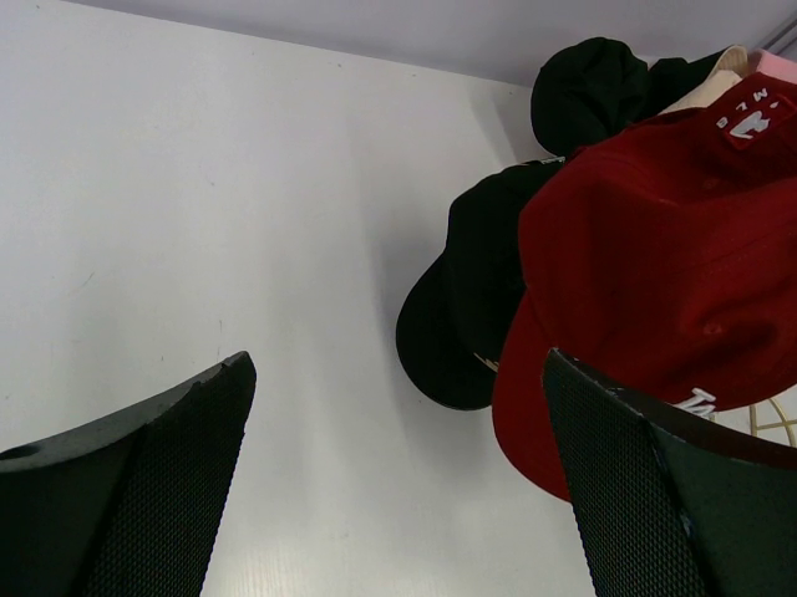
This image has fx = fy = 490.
Input: Approach-axis distance from fingertips to the black hat at pixel (467, 299), please.
[A] 34.0 cm
[B] 74.7 cm
[C] 15.5 cm
Output: [C] 15.5 cm
Input: Forward gap along the approach axis between gripper tips and the red cap at pixel (661, 249)?
[A] 8.4 cm
[B] 13.9 cm
Output: [A] 8.4 cm
Input: lateral offset of the red cap at pixel (661, 249) from the gripper fingers?
[A] 12.9 cm to the right
[B] 12.9 cm to the left
Output: [A] 12.9 cm to the right
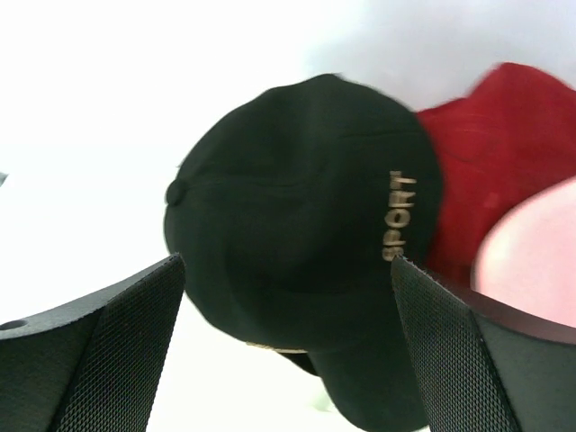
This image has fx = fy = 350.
Input: Approach-axis distance from fingertips to the red hat at pixel (504, 135), please.
[A] 3.4 cm
[B] 7.2 cm
[C] 1.6 cm
Output: [B] 7.2 cm
Input: Forward gap along the approach axis between gripper tips and the black cap at pixel (306, 217)?
[A] 1.5 cm
[B] 3.2 cm
[C] 2.2 cm
Output: [B] 3.2 cm
Input: lateral offset of the red hat at pixel (504, 135) from the gripper fingers?
[A] 12.1 cm to the left
[B] 12.1 cm to the right
Output: [B] 12.1 cm to the right
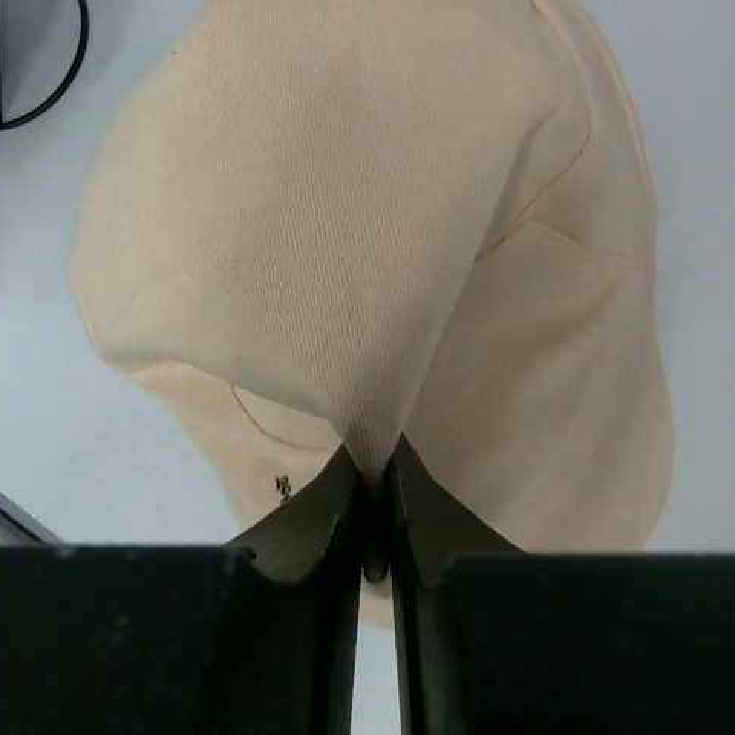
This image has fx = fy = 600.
Input: Approach-axis distance from fingertips to the tan bucket hat at pixel (346, 230), please.
[A] 11.6 cm
[B] 2.8 cm
[C] 5.7 cm
[D] 1.4 cm
Output: [B] 2.8 cm
Input: lateral offset of the tan bucket hat at pixel (346, 230) from the gripper fingers, in cm?
Output: 0.7 cm to the left
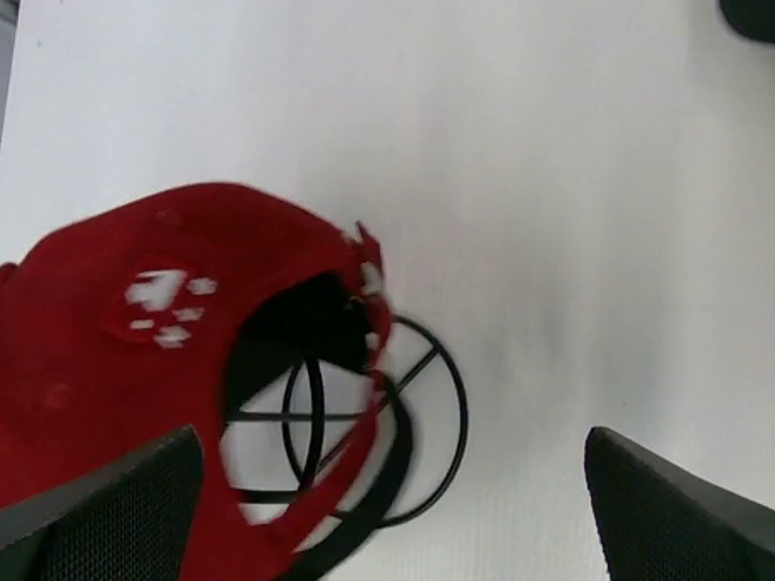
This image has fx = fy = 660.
Input: Approach-axis distance from fingertips to the red cap at pixel (109, 357), please.
[A] 5.1 cm
[B] 10.8 cm
Output: [A] 5.1 cm
Input: lateral offset of the red cap at pixel (109, 357) from the gripper fingers?
[A] 8.9 cm to the left
[B] 8.9 cm to the right
Output: [A] 8.9 cm to the left
